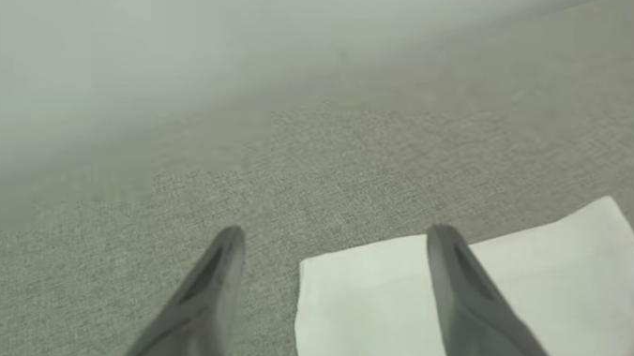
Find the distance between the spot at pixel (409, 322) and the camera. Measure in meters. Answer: 0.167 m
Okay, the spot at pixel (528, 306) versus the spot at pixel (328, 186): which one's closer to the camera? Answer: the spot at pixel (528, 306)
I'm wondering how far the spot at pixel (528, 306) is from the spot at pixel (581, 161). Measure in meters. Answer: 0.096 m
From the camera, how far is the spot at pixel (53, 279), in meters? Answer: 0.187 m
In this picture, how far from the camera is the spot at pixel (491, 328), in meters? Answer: 0.075 m
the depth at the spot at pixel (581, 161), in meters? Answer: 0.228 m
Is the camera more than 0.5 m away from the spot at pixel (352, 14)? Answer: no
